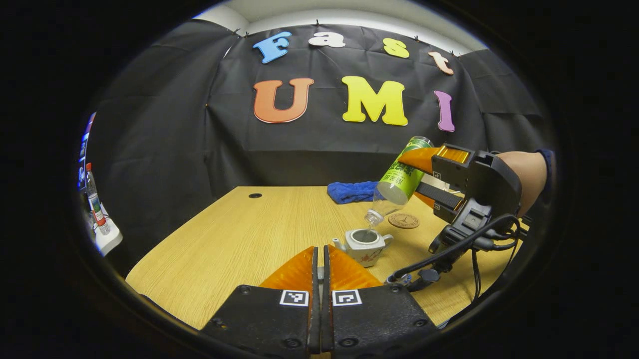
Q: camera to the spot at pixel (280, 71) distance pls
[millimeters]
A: 619 mm
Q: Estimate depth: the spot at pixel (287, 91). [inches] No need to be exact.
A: 25 in
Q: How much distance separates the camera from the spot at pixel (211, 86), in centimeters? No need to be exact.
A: 57 cm
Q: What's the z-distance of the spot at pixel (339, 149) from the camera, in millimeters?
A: 675 mm
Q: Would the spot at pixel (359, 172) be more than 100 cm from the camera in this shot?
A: nope
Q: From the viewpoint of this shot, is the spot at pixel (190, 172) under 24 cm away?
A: nope
